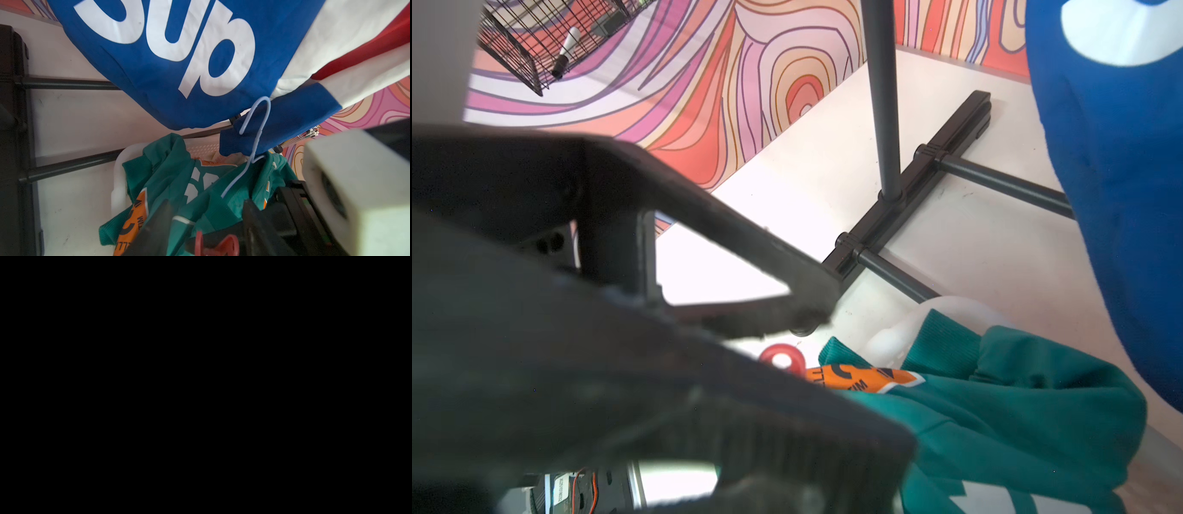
The fingertips will meet the red clothespin located at (226, 244) after a gripper-frame move of 14 millimetres to the right, 28 millimetres down and 7 millimetres back.
